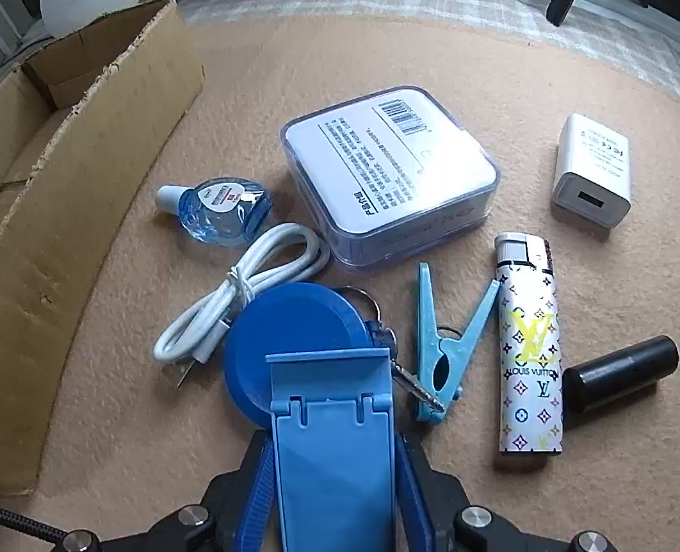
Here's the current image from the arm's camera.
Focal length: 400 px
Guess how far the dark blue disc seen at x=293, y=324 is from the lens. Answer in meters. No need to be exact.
about 0.13 meters
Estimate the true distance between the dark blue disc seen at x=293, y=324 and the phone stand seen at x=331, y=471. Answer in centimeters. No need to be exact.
about 5 centimeters
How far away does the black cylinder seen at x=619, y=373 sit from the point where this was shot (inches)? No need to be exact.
about 4 inches
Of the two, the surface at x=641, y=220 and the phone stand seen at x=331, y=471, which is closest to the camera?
the phone stand seen at x=331, y=471
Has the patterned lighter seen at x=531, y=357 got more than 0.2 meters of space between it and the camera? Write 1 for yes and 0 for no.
0
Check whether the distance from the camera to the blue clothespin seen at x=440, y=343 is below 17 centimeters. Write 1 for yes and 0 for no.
1
